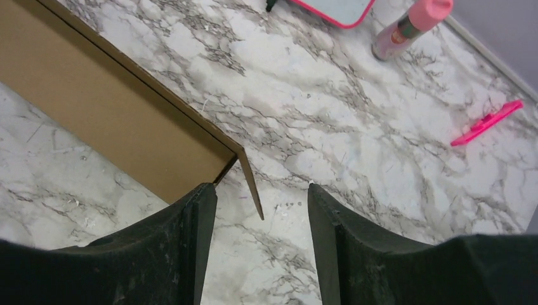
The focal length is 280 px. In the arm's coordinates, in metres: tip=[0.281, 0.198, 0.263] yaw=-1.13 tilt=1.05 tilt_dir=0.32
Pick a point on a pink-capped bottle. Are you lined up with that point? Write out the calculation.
Pink-capped bottle: pixel (428, 12)
Where the gripper would land, going straight down: (231, 197)
Error right in the image ≈ 0.237 m
Error up in the image ≈ 0.230 m
Image right, in the arm's axes = (cos(yaw), sin(yaw)) = (cos(-1.13), sin(-1.13)) = (0.427, -0.904)
Image up, in the arm's axes = (-sin(yaw), cos(yaw)) = (0.904, 0.427)
Move = error right * image right + error up * image up = 0.237 * (0.427, -0.904) + 0.230 * (0.904, 0.427) = (0.309, -0.116) m
New position = tip + move = (0.281, 0.198) + (0.309, -0.116) = (0.590, 0.082) m
Distance to move = sqrt(0.309^2 + (-0.116)^2) = 0.330 m
Lined up (within 0.02 m)? 0.330 >= 0.02, so no
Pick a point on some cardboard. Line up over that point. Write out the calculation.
Cardboard: pixel (64, 68)
Where the gripper would land, going straight down: (231, 197)
Error right in the image ≈ -0.134 m
Error up in the image ≈ 0.087 m
Image right, in the arm's axes = (cos(yaw), sin(yaw)) = (cos(-1.13), sin(-1.13)) = (0.427, -0.904)
Image up, in the arm's axes = (-sin(yaw), cos(yaw)) = (0.904, 0.427)
Move = error right * image right + error up * image up = -0.134 * (0.427, -0.904) + 0.087 * (0.904, 0.427) = (0.021, 0.158) m
New position = tip + move = (0.281, 0.198) + (0.021, 0.158) = (0.302, 0.356) m
Distance to move = sqrt(0.021^2 + 0.158^2) = 0.159 m
Already lined up (within 0.02 m)? 0.159 >= 0.02, so no
